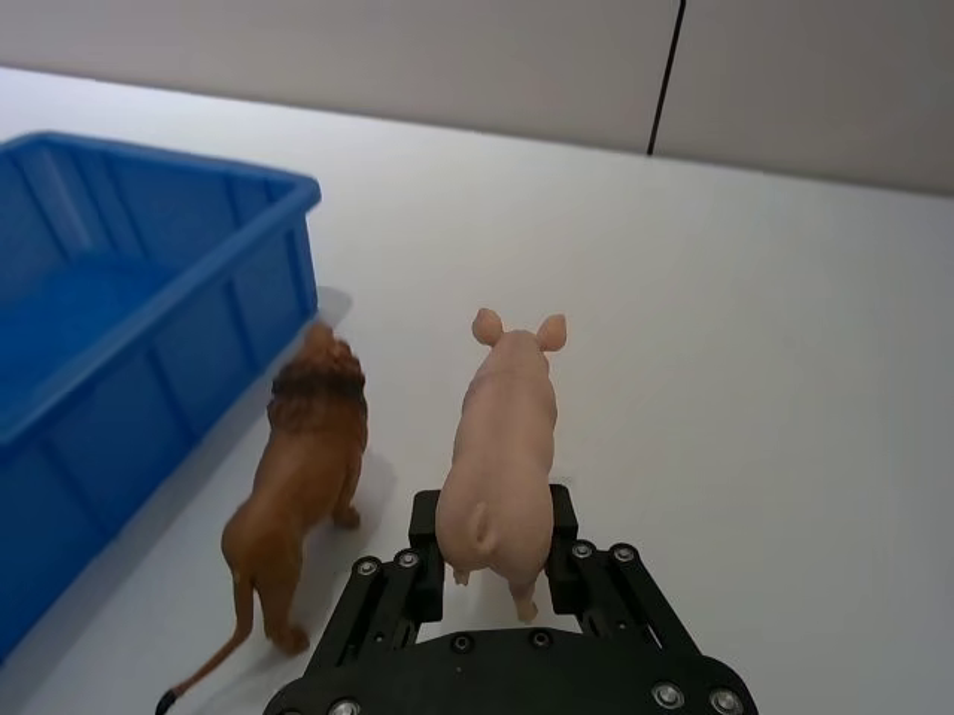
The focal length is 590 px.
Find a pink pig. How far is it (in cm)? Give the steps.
Position in the image: (507, 432)
Edges: (452, 461), (550, 469)
Apparent span = sqrt((550 - 452)**2 + (469 - 461)**2) = 98 px
True span ~ 2.7 cm
Distance from the camera = focal length * true span / apparent span = 590 * 2.7 / 98 = 16.3 cm
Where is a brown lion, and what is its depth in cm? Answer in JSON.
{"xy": [306, 469], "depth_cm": 18.2}
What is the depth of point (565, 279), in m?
0.358
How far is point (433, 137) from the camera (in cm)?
51.3
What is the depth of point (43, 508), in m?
0.180
